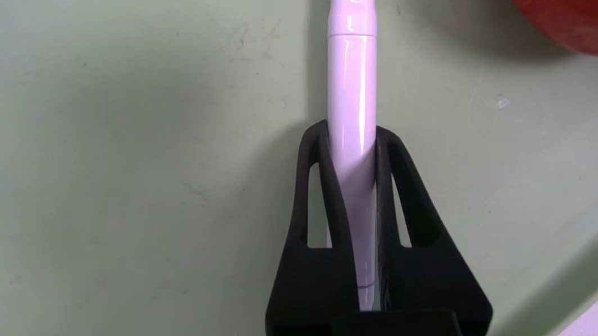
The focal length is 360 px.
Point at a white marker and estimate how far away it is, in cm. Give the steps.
Pixel: (351, 85)
Opposite edges: (328, 127), (375, 127)
Apparent size = 375 − 328 = 47 px
Actual size ≈ 1.8 cm
Depth = focal length × actual size / apparent size = 360 × 1.8 / 47 = 13.8 cm
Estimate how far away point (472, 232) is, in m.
0.132
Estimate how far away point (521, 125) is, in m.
0.127
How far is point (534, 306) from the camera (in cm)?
13.4
